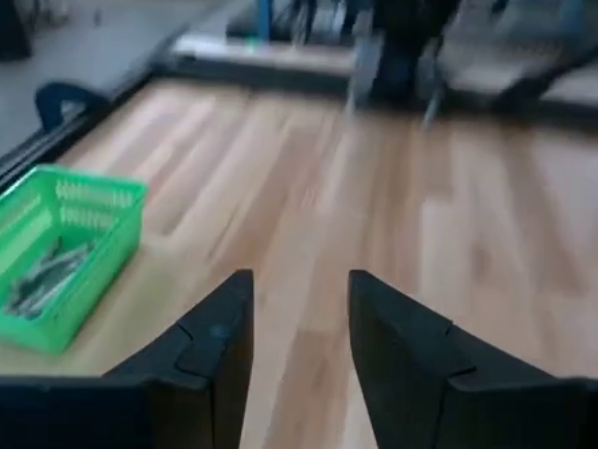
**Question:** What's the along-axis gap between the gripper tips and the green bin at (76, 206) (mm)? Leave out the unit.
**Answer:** 278

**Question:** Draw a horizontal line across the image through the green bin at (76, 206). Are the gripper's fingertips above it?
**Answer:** no

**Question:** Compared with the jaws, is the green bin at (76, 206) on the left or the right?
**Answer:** left

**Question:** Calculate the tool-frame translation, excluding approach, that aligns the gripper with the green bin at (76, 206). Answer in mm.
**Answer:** left: 184, then down: 72

